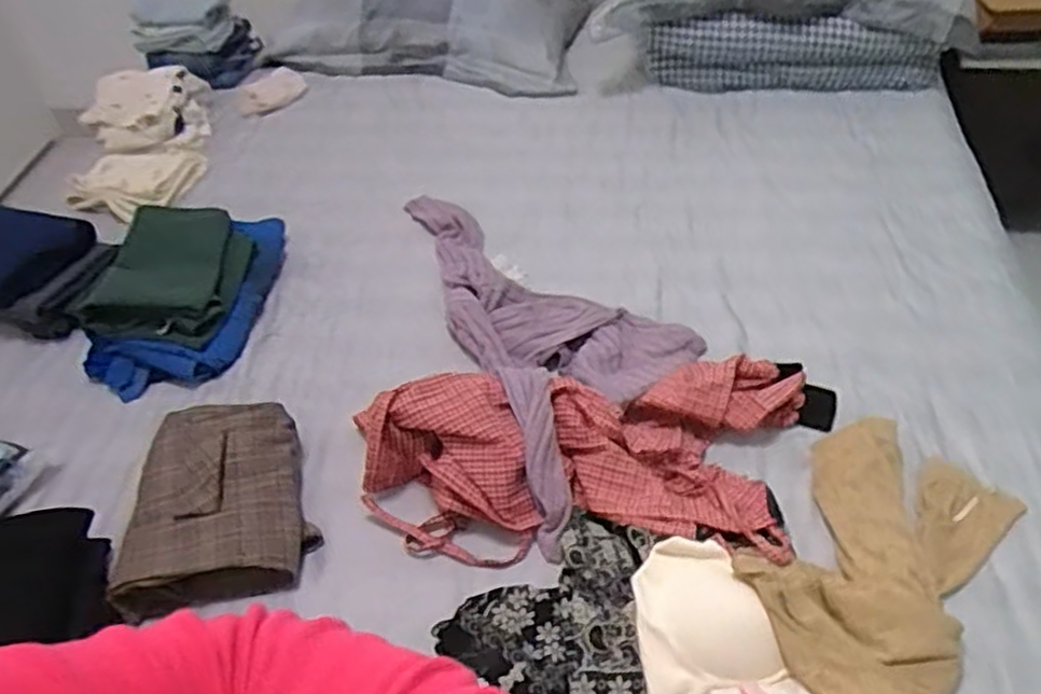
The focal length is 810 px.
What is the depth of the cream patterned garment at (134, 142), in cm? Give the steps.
Edge pixels: (128, 70), (128, 223)
Physical size ≈ 30.3 cm
Size in the image = 223 - 70 = 153 px
Distance = focal length × physical size / size in the image = 810 × 30.3 / 153 = 160.4 cm
